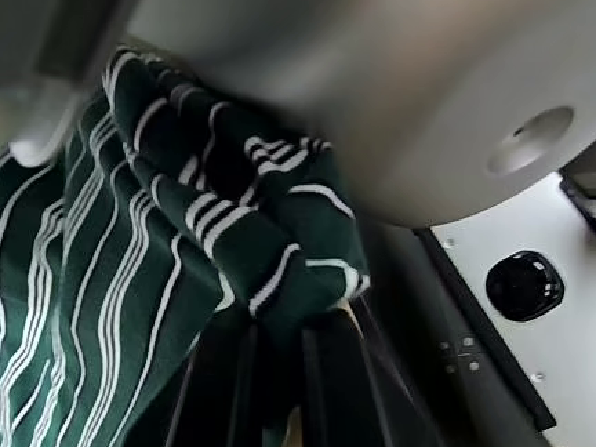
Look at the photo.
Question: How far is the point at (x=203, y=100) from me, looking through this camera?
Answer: About 4.1 inches.

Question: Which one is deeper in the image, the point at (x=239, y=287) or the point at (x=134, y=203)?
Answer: The point at (x=134, y=203).

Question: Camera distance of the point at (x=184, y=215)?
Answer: About 3.6 inches.

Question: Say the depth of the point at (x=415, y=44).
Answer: About 3.5 inches.

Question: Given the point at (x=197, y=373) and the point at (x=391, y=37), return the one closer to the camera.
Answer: The point at (x=197, y=373).

